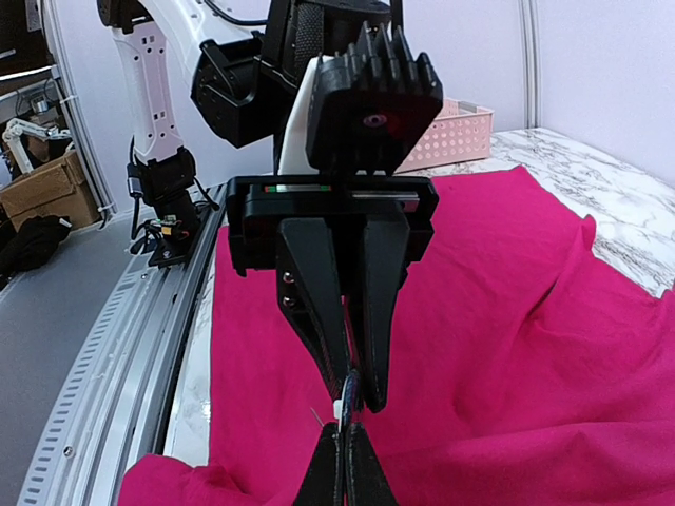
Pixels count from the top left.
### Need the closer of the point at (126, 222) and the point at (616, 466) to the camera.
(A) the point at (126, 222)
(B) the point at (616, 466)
B

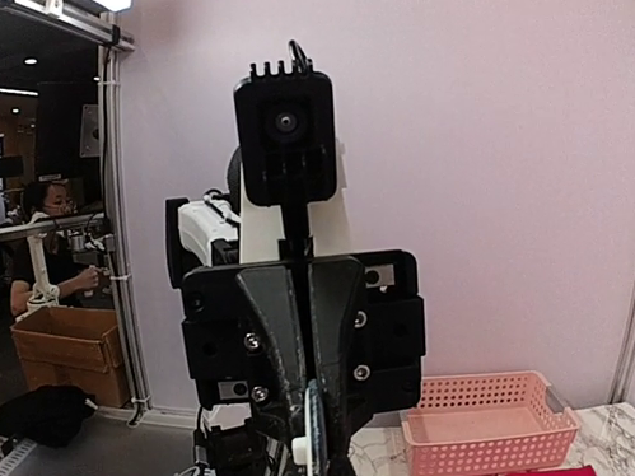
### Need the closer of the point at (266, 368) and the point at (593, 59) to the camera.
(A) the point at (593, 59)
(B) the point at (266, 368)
B

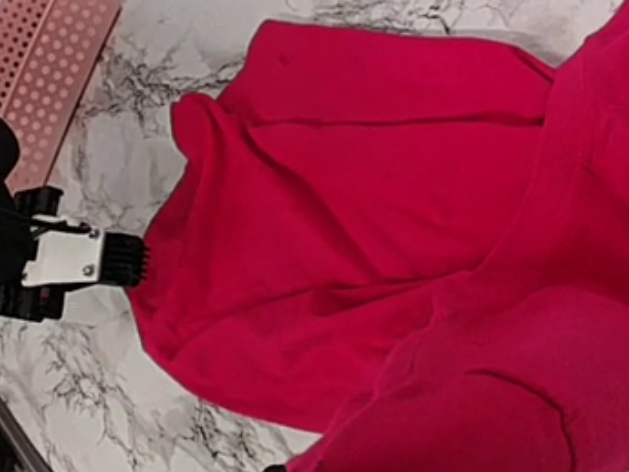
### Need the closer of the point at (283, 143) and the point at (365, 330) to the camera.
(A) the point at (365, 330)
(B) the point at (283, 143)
A

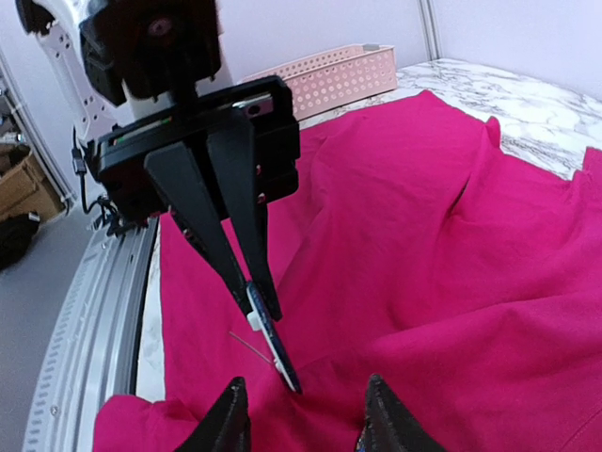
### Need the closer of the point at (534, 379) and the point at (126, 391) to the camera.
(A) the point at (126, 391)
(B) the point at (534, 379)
B

